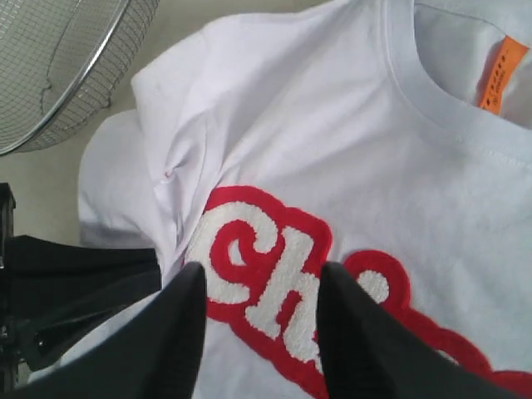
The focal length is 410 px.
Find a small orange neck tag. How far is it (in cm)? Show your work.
Pixel: (512, 51)
Edge pixels: (486, 109), (517, 42)
Span in the image = √((517 − 486)² + (109 − 42)²) = 74 px
True span ≈ 4.1 cm
Distance from the camera = focal length × true span / span in the image = 410 × 4.1 / 74 = 22.7 cm
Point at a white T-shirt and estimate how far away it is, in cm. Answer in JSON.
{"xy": [287, 143], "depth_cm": 26.6}
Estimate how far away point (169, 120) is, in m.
0.287
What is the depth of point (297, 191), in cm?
26.1
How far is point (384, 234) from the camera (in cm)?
23.0
